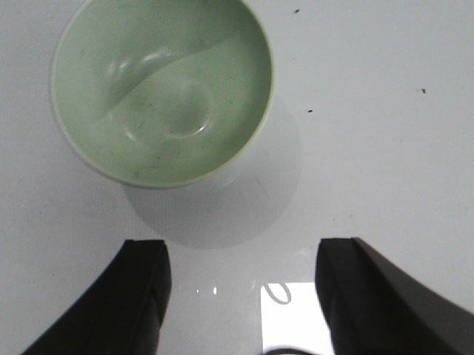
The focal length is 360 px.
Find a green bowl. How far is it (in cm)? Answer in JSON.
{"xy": [161, 85], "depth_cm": 27.8}
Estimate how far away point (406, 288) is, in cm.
8.3
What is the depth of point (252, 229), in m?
0.27
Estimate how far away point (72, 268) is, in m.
0.27
